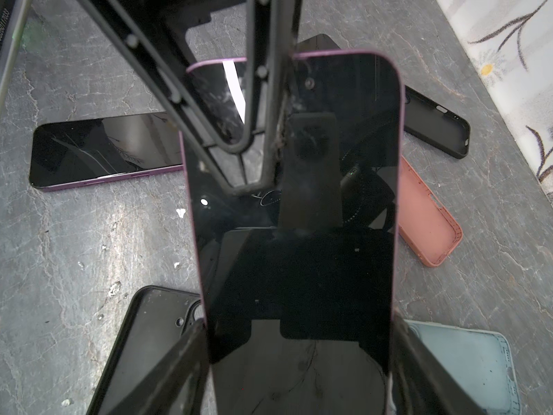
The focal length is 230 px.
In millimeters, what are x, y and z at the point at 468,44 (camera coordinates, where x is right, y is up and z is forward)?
(415, 332, 460)

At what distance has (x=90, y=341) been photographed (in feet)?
0.69

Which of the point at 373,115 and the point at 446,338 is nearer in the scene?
the point at 373,115

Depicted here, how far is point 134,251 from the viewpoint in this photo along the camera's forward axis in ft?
0.78

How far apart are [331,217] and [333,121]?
32 mm

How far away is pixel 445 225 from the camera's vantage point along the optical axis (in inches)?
11.31

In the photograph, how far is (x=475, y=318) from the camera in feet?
0.84

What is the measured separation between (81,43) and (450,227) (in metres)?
0.51

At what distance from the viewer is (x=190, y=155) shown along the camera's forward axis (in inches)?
3.30

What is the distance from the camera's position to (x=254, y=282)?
9.2cm

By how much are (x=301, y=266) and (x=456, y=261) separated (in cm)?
28.9

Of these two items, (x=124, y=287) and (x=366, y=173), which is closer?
(x=366, y=173)

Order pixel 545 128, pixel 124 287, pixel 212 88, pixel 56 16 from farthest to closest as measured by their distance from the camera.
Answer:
pixel 545 128 > pixel 56 16 > pixel 124 287 > pixel 212 88

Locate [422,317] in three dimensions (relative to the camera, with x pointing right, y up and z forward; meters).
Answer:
(0.162, -0.113, 0.249)

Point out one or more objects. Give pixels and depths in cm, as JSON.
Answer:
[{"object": "pink case", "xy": [427, 219], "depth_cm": 28.7}, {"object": "purple-edged phone", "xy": [298, 233], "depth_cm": 8.7}]

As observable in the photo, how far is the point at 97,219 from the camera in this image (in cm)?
24.2

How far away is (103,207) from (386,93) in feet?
0.89

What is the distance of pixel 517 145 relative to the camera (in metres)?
0.39
